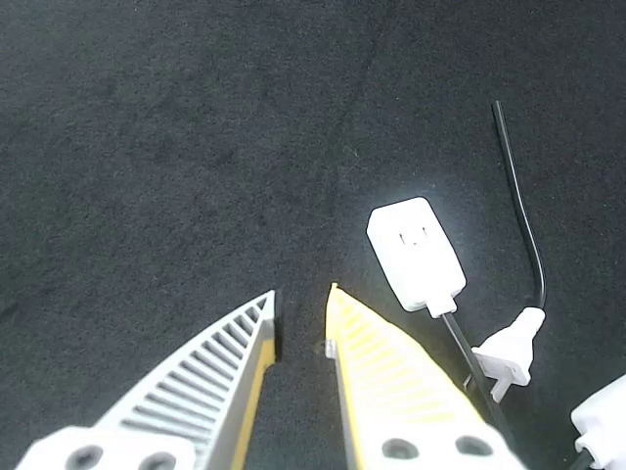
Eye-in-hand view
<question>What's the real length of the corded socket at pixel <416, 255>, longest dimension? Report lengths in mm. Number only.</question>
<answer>55</answer>
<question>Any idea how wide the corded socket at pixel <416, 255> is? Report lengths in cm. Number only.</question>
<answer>3.3</answer>
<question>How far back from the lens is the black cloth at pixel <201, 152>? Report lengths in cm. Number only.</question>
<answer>25.2</answer>
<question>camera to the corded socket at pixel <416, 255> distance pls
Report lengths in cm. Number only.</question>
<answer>20.3</answer>
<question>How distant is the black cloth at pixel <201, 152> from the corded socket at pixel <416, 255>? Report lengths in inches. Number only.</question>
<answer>5.2</answer>
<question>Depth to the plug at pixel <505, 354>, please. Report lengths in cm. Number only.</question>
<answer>18.5</answer>
